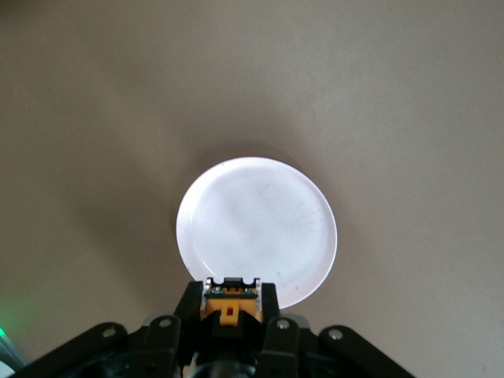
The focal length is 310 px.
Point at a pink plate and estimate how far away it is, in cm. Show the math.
Position in the image: (257, 228)
Edges: (181, 202), (336, 252)
Size in pixels = sqrt((336 - 181)**2 + (252 - 202)**2) = 163 px
Real size ~ 18.5 cm
Depth = focal length * real size / size in pixels = 310 * 18.5 / 163 = 35.2 cm
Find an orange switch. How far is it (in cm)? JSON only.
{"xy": [230, 302], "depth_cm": 13.5}
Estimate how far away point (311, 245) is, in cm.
35.6
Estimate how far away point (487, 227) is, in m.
0.324
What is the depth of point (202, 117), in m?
0.347
